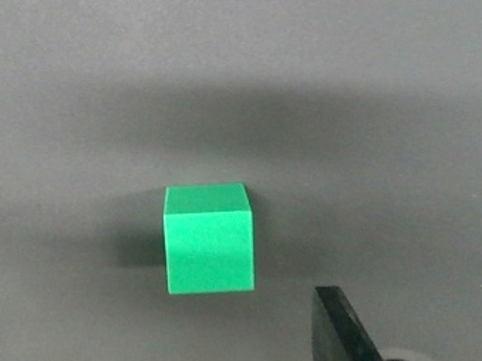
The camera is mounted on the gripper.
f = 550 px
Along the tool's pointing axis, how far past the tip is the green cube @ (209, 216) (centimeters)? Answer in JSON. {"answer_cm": 5.3}
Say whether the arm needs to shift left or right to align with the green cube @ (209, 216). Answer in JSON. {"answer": "right"}
